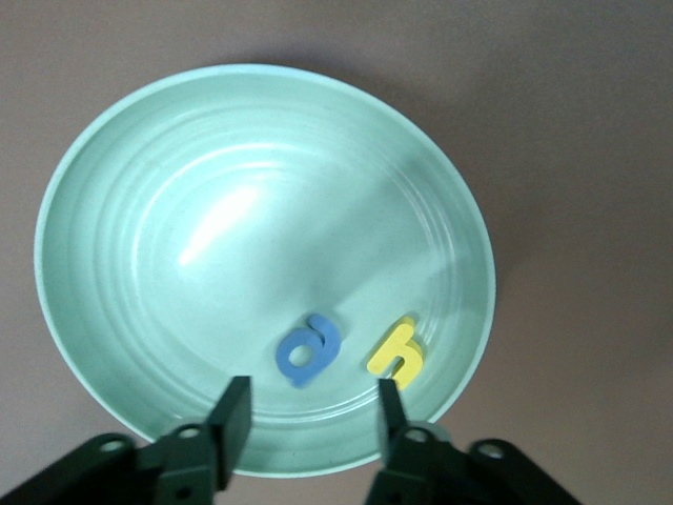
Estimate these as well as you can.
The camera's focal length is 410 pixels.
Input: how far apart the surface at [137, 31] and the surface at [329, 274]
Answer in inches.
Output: 5.1
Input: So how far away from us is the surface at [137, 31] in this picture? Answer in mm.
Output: 163
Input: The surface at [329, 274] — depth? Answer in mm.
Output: 196
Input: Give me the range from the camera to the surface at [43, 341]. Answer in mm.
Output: 218
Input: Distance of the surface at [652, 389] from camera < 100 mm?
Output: no
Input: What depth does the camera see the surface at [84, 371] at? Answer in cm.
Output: 19.4
